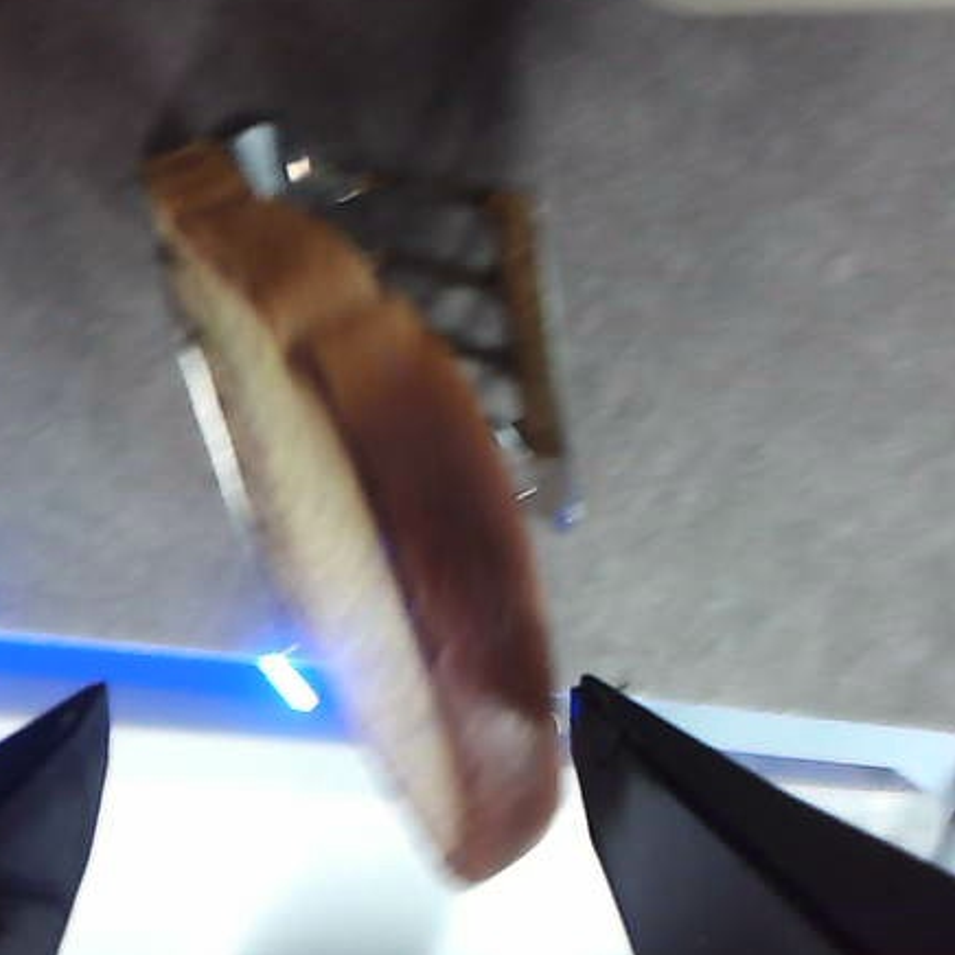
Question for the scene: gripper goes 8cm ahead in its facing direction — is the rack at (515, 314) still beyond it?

Yes.

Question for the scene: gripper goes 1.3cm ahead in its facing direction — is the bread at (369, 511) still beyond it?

Yes.

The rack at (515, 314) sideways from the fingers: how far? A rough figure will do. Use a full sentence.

To be in line with the rack at (515, 314), the fingertips should slide 5cm right.

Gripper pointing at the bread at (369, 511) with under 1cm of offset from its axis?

No.

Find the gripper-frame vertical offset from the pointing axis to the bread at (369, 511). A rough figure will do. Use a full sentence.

The TCP, moving up or down in the gripper's frame to center on the bread at (369, 511), needs to go 2cm up.

